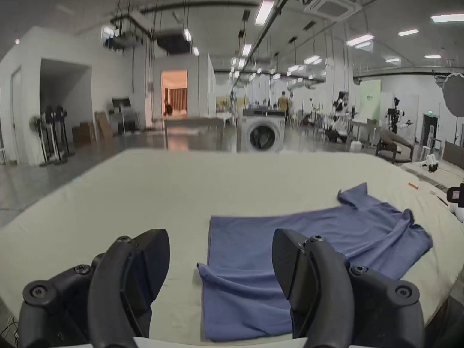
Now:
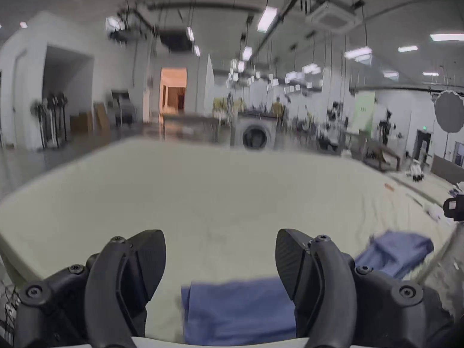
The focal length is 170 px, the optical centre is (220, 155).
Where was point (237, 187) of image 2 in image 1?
[251, 209]
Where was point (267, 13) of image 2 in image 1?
[263, 6]
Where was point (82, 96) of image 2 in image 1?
[82, 107]
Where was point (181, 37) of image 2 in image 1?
[178, 38]
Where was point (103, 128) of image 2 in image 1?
[106, 137]
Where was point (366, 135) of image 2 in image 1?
[374, 124]
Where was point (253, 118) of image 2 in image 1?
[259, 116]
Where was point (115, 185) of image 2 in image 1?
[104, 216]
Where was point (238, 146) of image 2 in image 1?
[245, 146]
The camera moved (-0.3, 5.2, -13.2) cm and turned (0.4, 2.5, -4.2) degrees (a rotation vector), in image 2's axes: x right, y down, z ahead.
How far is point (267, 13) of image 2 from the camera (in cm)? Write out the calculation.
Match in image 1: (263, 6)
Lens distortion: too large to triangulate
Depth ≈ 315.3 cm
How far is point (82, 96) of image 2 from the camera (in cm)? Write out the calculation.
Match in image 1: (82, 107)
Lens distortion: too large to triangulate
Depth ≈ 401.2 cm
